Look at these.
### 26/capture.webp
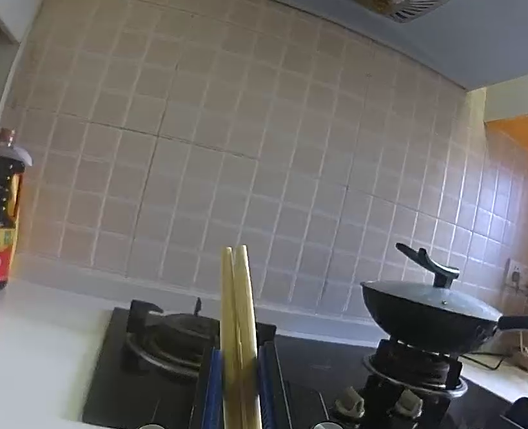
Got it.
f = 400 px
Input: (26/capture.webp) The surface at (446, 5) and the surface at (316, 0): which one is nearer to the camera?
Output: The surface at (446, 5).
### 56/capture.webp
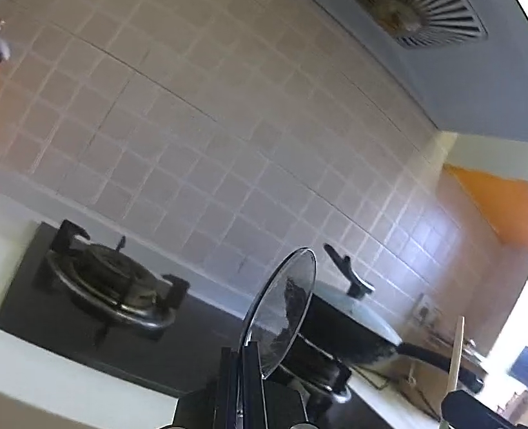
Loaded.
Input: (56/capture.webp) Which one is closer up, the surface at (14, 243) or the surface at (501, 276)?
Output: The surface at (14, 243).
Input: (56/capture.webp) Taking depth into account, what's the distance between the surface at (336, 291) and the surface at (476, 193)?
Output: Roughly 30.1 in.
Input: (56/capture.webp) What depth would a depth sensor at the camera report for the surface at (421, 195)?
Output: Roughly 45.7 in.
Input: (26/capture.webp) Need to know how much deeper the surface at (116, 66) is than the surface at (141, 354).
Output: Roughly 11.4 in.
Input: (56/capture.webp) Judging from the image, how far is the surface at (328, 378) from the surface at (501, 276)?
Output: Roughly 40.8 in.
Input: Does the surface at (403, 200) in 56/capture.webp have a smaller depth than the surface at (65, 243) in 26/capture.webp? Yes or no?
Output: No.
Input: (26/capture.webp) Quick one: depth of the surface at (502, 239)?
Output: Roughly 43.1 in.
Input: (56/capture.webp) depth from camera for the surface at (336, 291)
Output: Roughly 29.4 in.
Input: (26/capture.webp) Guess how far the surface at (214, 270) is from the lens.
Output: Roughly 33.4 in.
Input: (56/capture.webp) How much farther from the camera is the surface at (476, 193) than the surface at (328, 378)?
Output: Roughly 19.5 in.
